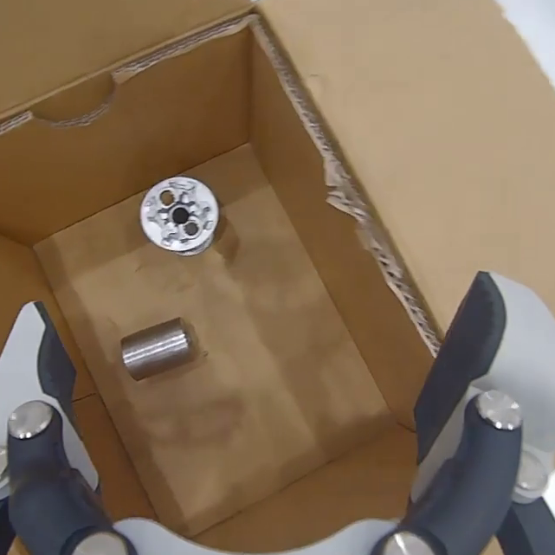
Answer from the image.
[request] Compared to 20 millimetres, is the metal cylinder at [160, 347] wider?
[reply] Yes
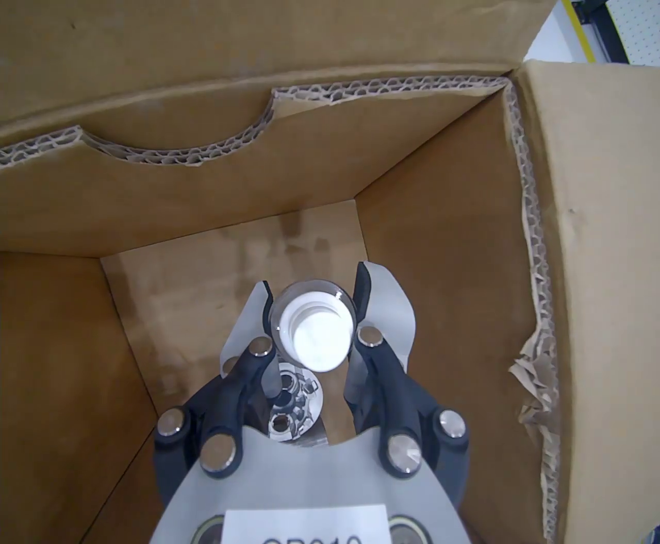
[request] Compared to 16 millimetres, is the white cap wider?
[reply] Yes
